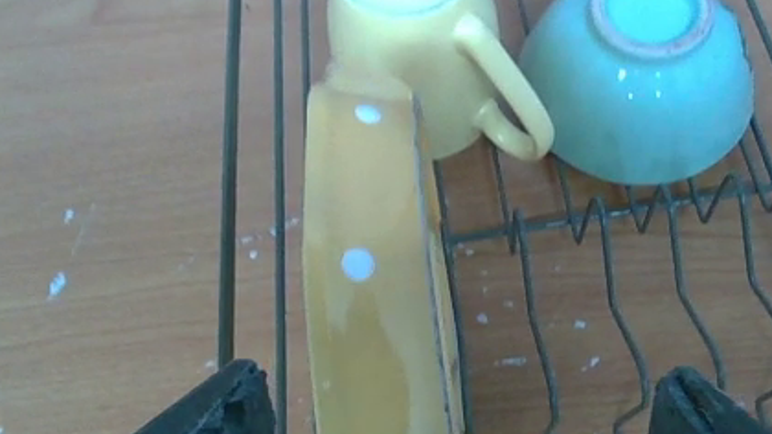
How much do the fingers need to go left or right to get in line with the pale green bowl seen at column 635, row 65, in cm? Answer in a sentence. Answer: I need to move sideways to line up with the pale green bowl seen at column 635, row 65, and the move is 7.4 cm to the right.
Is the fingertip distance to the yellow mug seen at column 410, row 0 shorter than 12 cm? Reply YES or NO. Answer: NO
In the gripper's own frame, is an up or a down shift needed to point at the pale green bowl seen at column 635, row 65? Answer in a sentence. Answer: To aim directly at the pale green bowl seen at column 635, row 65, the end effector must shift, in its own frame, down.
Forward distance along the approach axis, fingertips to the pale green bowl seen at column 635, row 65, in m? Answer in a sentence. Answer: Counting only the direction the gripper points, the pale green bowl seen at column 635, row 65 is ahead of the jaw tips by 0.224 m.
